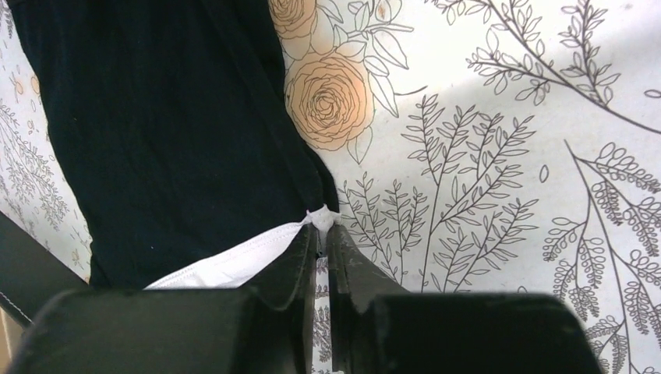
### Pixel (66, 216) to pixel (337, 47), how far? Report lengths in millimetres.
Roughly 270 mm in a straight line.

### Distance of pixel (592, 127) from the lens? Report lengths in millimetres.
101 mm, roughly.

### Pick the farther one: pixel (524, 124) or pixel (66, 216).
My answer is pixel (66, 216).

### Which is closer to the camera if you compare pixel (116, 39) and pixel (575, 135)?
Pixel (575, 135), it seems.

